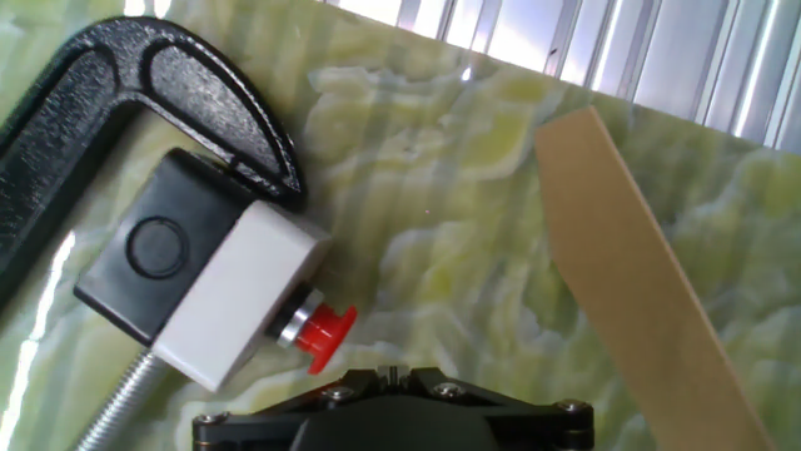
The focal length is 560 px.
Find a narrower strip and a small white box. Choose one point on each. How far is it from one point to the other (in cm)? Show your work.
Narrower strip: at (638, 288), depth ≈ 23.0 cm
Small white box: at (237, 310), depth ≈ 22.1 cm
Offset across the image ≈ 16.1 cm
Depth offset = 23.0 − 22.1 = 0.9 cm
Distance = √(offset across the image² + depth offset²) = √(16.1² + 0.9²) = 16.1 cm
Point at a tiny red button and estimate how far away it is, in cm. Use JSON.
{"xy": [328, 337], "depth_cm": 24.5}
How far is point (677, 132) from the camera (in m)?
0.298
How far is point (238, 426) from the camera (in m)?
0.113
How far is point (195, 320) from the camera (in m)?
0.220
